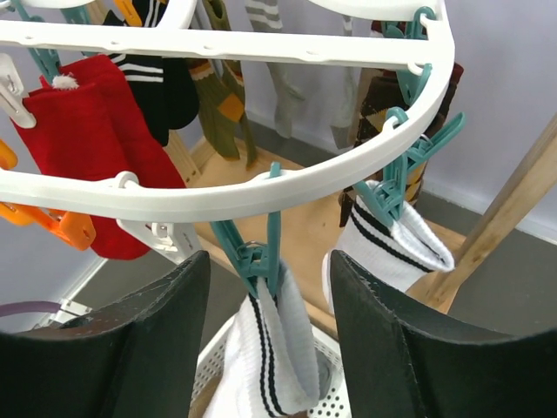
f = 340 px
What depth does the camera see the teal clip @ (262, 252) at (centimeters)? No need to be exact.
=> Its depth is about 16 cm.
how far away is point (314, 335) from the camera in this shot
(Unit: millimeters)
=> 474 mm, roughly.
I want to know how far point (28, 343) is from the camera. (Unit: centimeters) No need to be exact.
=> It's about 4 cm away.
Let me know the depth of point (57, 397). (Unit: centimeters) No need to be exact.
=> Close to 5 cm.
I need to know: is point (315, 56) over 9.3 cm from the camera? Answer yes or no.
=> yes
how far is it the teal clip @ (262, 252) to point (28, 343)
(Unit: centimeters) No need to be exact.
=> About 13 cm.
